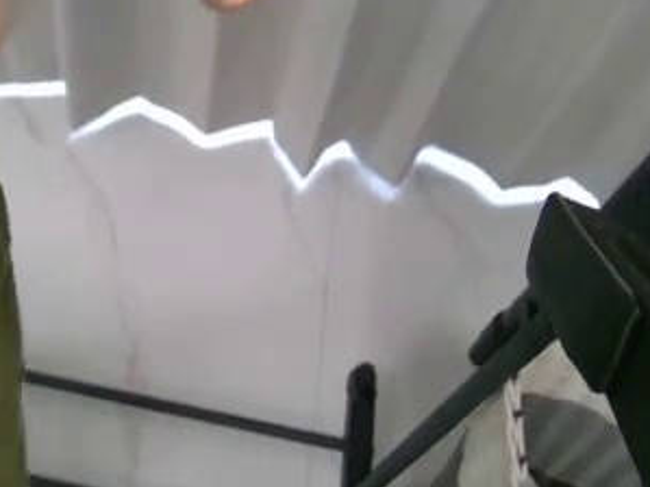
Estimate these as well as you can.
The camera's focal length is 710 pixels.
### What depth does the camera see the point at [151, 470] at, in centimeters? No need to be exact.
About 94cm.

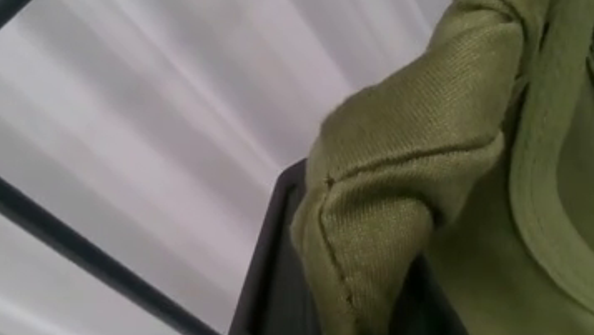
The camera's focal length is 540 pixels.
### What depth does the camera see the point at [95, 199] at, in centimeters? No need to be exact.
About 109cm.

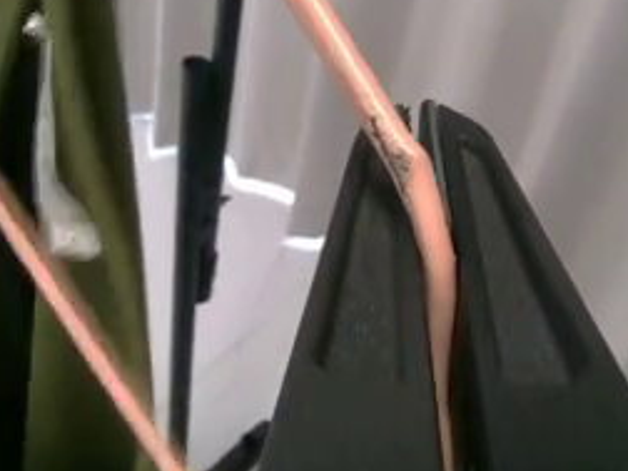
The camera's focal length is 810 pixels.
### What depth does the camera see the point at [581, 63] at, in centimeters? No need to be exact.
About 114cm.

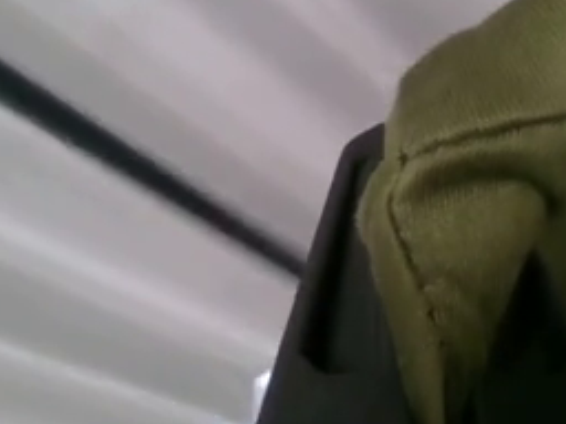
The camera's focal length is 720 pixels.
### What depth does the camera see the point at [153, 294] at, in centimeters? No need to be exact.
About 137cm.

